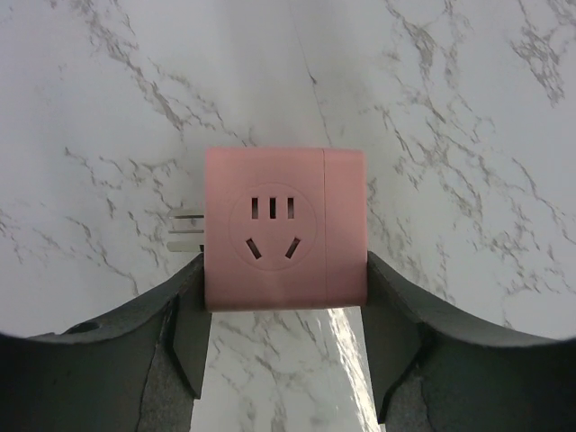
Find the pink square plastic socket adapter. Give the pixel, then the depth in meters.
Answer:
(284, 229), 0.125 meters

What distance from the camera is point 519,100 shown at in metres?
0.215

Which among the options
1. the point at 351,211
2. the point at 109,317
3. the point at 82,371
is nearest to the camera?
the point at 82,371

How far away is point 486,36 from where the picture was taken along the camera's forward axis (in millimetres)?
212

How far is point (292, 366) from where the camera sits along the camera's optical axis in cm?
18.7

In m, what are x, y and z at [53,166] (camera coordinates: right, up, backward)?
(-0.116, 0.025, -0.169)

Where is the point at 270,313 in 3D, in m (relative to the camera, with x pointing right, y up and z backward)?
(-0.012, -0.051, -0.186)

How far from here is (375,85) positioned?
0.654 feet

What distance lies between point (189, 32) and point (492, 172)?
190 mm

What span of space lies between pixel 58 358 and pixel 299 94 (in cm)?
17.1

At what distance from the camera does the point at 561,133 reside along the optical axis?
220mm

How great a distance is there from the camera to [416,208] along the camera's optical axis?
0.201 metres

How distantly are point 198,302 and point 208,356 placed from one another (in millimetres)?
77

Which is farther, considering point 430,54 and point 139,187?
point 430,54

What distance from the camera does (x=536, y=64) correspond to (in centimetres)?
21.8

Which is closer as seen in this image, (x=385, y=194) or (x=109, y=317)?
(x=109, y=317)

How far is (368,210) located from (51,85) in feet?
0.567

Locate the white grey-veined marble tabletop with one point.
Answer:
[450,108]

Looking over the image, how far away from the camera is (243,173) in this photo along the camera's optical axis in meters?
0.126
